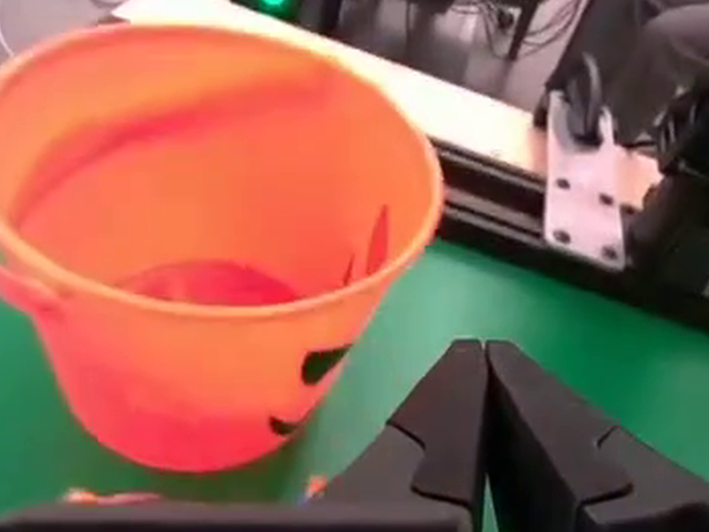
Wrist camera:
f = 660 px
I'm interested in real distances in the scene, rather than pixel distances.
How far off is point (43, 377) from point (127, 199)? Reply in plain English.
Straight line: 7.9cm.
Tell me which of point (444, 447) and point (213, 99) sits nearer to the lens. Reply in plain English.
Point (444, 447) is nearer the lens.
What's the range from the camera to point (370, 393)? Reply in plain English.
Maybe 29.9cm.
How far off is point (223, 129) from whoever took this picture? Reply in plain English.
It's roughly 29.0cm from the lens.
depth of point (58, 420)
Reply in plain English.
26.3cm.
Distance of point (444, 447) relative to point (58, 420)? Reply in plain English.
My estimate is 23.2cm.
